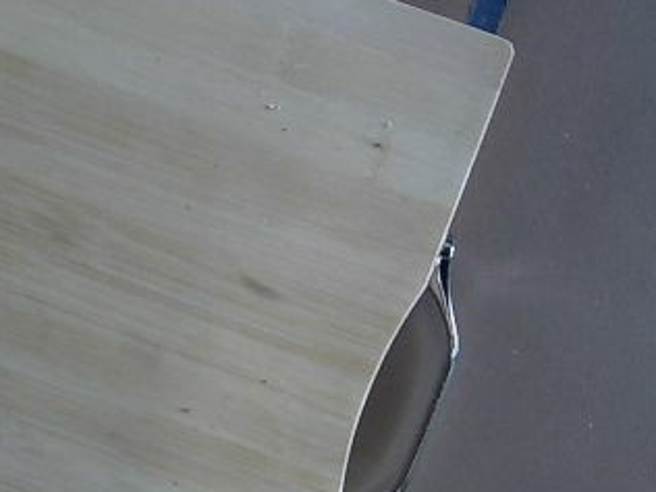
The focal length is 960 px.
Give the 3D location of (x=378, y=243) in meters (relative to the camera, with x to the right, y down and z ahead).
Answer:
(0.016, -0.001, 0.310)

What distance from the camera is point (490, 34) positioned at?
0.310 metres

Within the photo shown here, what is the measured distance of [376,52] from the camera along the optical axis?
12.12 inches

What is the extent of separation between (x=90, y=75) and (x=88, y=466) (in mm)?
128

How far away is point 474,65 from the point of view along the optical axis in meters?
0.309

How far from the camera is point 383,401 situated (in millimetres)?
322

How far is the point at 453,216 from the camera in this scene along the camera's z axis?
32.1 centimetres

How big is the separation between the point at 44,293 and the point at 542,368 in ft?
0.547

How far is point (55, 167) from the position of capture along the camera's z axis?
1.003 ft

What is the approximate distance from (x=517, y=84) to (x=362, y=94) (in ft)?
0.171

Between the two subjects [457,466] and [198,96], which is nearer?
[198,96]

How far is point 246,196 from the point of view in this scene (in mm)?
308

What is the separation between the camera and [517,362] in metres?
0.325

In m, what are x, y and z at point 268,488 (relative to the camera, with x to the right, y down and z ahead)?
(-0.019, 0.080, 0.313)

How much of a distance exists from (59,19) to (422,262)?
5.52 inches

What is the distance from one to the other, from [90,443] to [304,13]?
0.511 ft

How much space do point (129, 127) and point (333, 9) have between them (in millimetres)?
75

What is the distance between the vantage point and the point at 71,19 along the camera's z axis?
0.305 metres

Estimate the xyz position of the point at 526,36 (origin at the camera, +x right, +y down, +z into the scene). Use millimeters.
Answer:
(64, -68, 319)
